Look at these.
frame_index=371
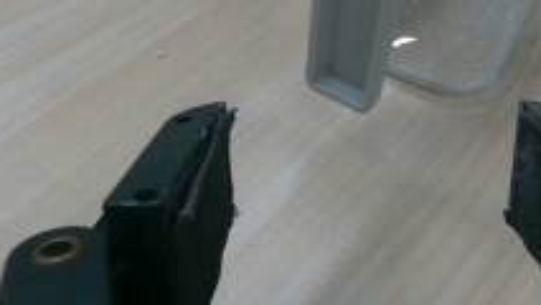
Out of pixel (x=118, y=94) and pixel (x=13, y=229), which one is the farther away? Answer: pixel (x=118, y=94)
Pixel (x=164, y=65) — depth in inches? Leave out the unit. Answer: 7.9
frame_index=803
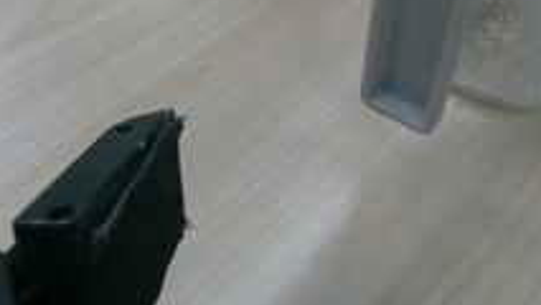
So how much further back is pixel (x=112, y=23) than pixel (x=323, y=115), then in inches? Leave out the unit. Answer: 1.3
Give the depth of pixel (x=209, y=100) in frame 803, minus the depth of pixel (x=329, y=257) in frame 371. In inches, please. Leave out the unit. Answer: 1.1
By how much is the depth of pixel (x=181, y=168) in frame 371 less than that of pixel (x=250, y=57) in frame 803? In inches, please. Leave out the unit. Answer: 4.6
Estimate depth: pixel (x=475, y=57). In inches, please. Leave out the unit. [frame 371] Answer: 6.7
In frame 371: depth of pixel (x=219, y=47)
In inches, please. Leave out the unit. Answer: 8.1
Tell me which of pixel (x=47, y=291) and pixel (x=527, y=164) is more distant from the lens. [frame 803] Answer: pixel (x=527, y=164)
